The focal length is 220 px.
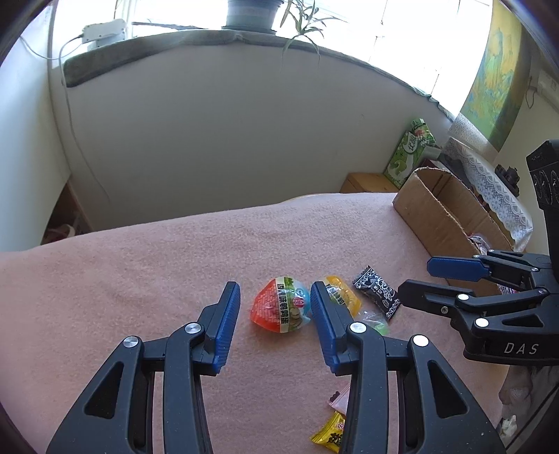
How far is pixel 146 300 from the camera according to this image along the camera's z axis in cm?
13.5

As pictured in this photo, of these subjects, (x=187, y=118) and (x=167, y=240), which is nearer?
(x=167, y=240)

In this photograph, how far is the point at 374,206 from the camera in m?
0.256

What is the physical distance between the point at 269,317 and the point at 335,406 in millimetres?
83

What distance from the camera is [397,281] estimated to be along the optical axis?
0.619ft

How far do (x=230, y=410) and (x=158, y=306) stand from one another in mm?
90

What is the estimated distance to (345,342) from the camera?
7.2cm

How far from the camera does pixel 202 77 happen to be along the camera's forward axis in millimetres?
370

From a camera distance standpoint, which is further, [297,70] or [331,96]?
[331,96]

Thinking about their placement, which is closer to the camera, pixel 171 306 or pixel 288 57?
pixel 171 306

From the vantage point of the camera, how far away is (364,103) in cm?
56.4

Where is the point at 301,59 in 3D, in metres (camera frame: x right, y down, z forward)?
(0.064, -0.430, 0.407)

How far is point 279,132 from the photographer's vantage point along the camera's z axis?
565mm

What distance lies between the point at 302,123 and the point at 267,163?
16.3cm

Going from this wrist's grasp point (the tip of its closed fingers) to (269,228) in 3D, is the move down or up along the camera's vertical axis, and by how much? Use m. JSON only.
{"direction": "up", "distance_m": 0.038}

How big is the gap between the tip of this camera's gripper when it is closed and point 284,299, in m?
0.019

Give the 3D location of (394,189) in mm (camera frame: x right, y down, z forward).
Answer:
(513, -185, 818)

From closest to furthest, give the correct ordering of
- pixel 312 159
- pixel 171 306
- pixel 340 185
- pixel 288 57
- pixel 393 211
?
pixel 171 306 → pixel 393 211 → pixel 288 57 → pixel 312 159 → pixel 340 185

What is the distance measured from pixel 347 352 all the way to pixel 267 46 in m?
0.557

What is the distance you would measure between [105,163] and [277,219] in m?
0.520

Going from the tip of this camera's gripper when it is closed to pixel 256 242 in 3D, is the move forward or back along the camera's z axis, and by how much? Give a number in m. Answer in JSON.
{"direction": "forward", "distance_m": 0.061}

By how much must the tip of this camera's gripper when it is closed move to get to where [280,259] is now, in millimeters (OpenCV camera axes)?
(5, -11, 54)

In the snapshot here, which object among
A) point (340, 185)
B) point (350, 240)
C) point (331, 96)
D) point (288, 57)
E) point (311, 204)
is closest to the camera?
point (350, 240)

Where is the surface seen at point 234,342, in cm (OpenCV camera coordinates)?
(-2.9, 7.6, 13.3)

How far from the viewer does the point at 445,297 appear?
9.2 cm

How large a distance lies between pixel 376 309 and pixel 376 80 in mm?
683

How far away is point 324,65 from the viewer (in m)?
0.435
